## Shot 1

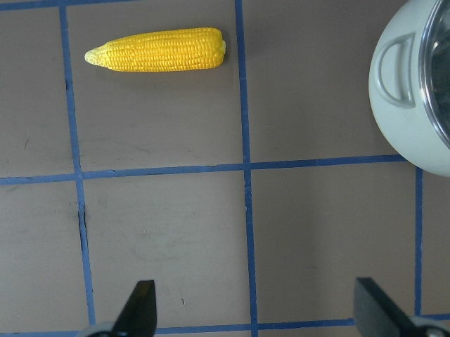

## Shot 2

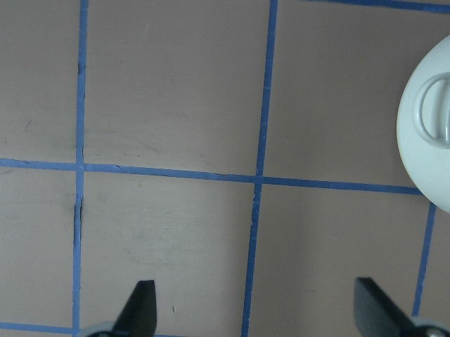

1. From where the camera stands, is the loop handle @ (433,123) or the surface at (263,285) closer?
loop handle @ (433,123)
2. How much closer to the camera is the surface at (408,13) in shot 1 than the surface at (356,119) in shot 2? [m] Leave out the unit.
0.077
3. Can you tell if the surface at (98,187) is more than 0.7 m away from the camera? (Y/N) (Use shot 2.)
N.
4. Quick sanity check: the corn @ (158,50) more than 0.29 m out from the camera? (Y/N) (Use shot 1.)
Y.
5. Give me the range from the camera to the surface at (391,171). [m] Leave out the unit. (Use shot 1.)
0.457
